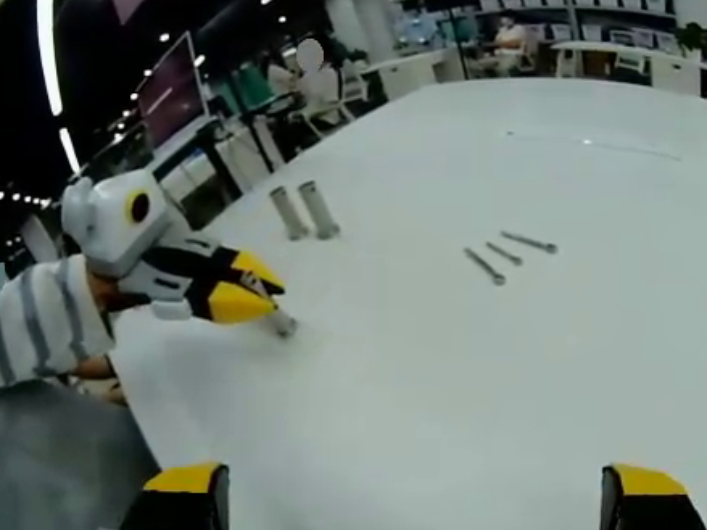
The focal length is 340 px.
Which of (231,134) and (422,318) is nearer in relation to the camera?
(422,318)

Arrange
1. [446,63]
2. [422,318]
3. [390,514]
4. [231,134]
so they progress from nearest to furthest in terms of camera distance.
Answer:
1. [390,514]
2. [422,318]
3. [231,134]
4. [446,63]

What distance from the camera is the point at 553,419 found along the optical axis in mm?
137

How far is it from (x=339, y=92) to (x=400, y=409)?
262.7cm

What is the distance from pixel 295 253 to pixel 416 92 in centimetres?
88.1

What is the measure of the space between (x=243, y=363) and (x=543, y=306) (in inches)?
9.17

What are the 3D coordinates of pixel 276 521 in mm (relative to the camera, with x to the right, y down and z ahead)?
(-50, 139, 148)

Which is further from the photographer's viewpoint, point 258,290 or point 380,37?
point 380,37

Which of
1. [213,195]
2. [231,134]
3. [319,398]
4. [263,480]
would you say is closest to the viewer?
[263,480]

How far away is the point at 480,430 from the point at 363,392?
77mm

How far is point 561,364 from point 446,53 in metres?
4.110

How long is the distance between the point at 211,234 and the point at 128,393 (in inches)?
12.87

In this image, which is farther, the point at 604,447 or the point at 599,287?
the point at 599,287

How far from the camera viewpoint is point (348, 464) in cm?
16.3

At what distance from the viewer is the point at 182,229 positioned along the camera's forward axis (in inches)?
10.86

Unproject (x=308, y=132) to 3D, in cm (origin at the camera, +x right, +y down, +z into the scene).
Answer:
(-38.8, -107.9, 262.9)

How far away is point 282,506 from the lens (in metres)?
0.155

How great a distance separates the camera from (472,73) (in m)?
3.675

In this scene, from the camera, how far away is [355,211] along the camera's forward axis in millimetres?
405

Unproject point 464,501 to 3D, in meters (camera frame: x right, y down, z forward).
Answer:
(0.049, 0.109, 0.124)

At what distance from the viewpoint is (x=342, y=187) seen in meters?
0.486

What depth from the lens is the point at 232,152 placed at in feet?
6.475

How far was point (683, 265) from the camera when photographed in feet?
0.546
